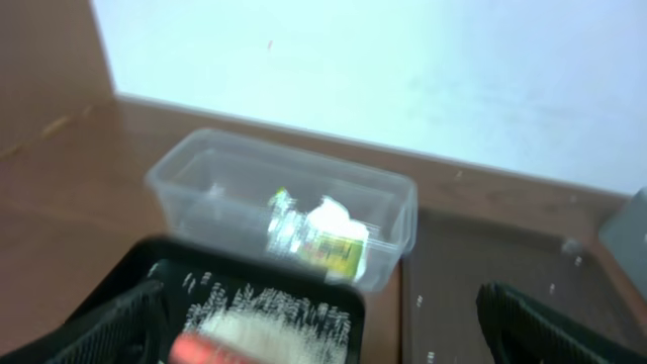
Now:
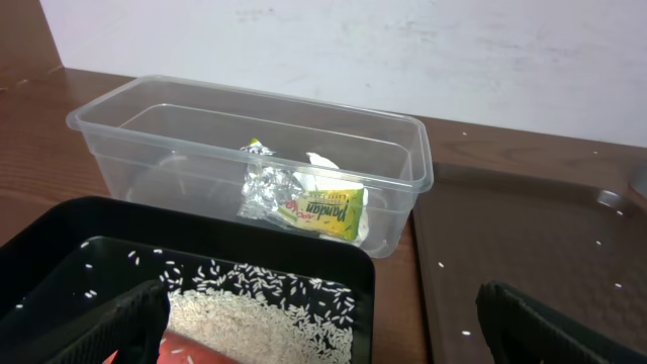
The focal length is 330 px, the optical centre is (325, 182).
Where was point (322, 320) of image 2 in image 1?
[326, 338]
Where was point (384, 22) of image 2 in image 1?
[394, 77]
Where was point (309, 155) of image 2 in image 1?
[323, 198]
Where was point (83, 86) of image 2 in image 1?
[134, 117]
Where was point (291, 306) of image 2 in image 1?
[304, 327]
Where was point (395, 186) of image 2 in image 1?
[385, 248]
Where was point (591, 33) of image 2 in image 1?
[574, 98]
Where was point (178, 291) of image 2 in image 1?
[222, 310]
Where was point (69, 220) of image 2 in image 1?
[144, 251]
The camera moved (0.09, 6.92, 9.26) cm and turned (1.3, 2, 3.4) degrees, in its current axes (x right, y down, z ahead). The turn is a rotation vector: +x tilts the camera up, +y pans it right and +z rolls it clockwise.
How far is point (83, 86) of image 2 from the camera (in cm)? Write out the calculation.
Same point in image 1: (134, 117)
Lens distortion: small
Without the rotation = (134, 117) rotated by (-1.3, -2, -3.4) degrees = (116, 135)
Shift in y = 135 − 86 = 49 px
Pixels from centre = 135 − 182 = -47 px
Depth = (focal length × move down − pixels from centre × move ahead) / shift = (330 × 6.92 − (-47) × 9.26) / 49 = (2283.6 − (-435.22)) / 49 = 2718.82 / 49 = 55.5 cm
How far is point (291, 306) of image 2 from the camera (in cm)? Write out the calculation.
Same point in image 1: (304, 327)
Lens distortion: small
Without the rotation = (304, 327) rotated by (-1.3, -2, -3.4) degrees = (301, 338)
Shift in y = 338 − 306 = 32 px
Pixels from centre = 338 − 182 = 156 px
Depth = (focal length × move down − pixels from centre × move ahead) / shift = (330 × 6.92 − 156 × 9.26) / 32 = (2283.6 − 1444.56) / 32 = 839.04 / 32 = 26.2 cm
